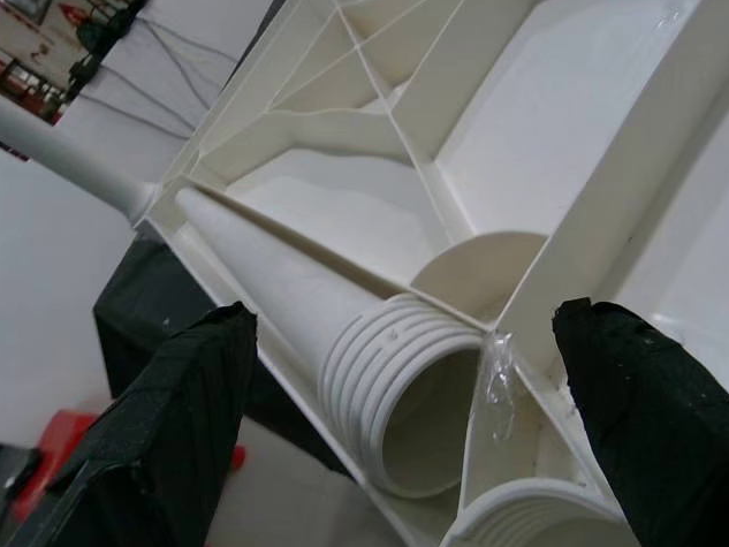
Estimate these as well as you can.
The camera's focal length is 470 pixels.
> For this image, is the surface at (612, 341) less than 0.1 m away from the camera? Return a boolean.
True
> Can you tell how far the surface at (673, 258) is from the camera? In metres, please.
Roughly 0.130 m
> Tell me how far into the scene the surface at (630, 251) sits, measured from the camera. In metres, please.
Roughly 0.138 m
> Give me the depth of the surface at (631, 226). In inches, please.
Roughly 5.5 in
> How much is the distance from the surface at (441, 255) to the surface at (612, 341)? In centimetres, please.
Roughly 6.8 cm
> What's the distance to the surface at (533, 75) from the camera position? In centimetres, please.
Roughly 19.5 cm
